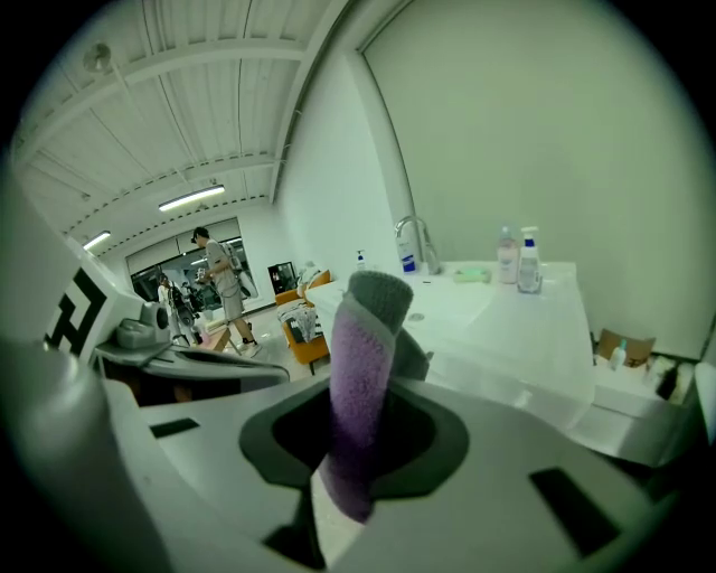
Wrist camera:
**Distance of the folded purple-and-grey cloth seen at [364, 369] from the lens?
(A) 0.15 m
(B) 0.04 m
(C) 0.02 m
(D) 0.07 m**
D

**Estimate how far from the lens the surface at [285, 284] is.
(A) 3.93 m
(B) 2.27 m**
A

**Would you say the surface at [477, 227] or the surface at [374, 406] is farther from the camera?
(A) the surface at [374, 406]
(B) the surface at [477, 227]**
B

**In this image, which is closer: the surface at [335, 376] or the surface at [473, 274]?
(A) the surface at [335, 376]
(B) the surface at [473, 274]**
A

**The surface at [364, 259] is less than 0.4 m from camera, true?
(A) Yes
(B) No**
B

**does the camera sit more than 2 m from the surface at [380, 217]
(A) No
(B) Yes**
A

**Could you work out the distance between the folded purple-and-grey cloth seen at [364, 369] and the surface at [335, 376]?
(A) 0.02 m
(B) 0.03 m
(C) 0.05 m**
A

